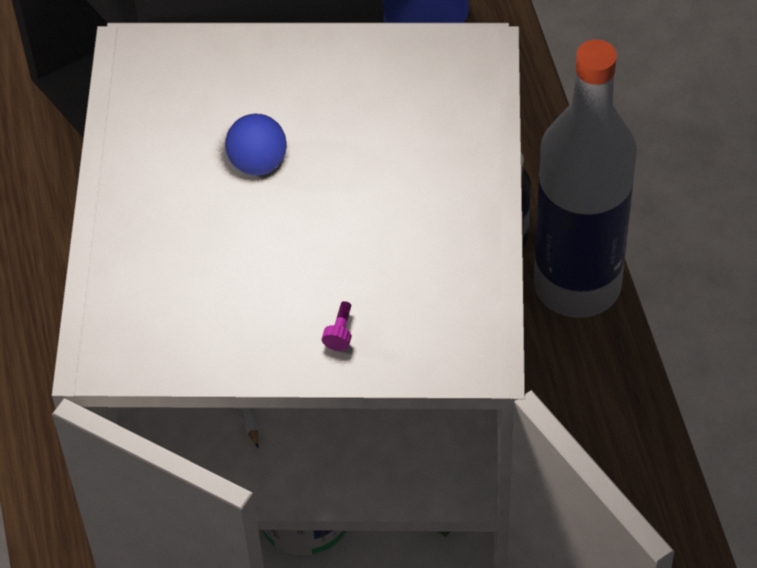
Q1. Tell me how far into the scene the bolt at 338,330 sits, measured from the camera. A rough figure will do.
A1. 145 cm

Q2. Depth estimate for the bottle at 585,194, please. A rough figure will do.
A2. 175 cm

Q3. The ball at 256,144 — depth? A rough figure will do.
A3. 151 cm

